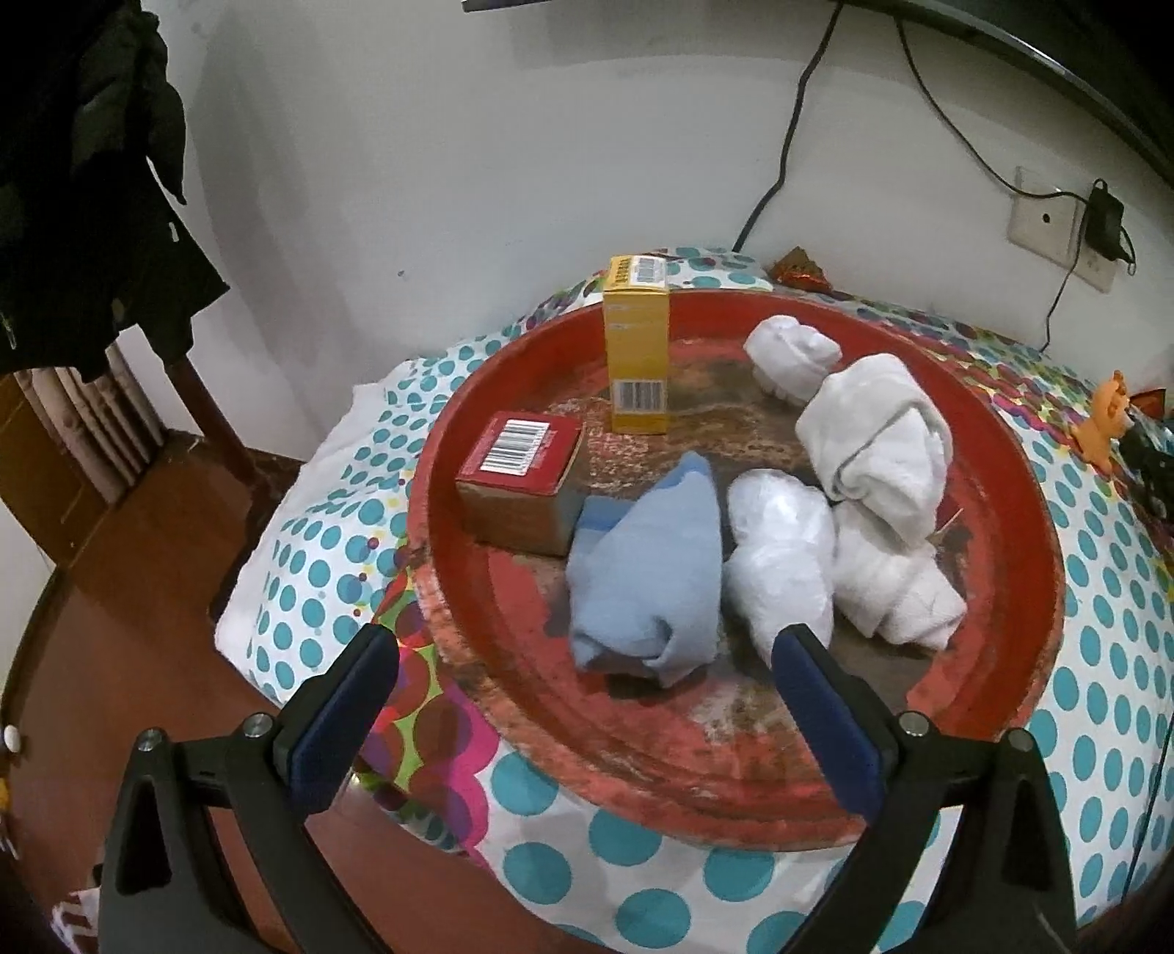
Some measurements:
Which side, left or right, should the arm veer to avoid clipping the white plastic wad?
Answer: Left
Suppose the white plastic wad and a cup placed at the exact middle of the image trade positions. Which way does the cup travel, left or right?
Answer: Right
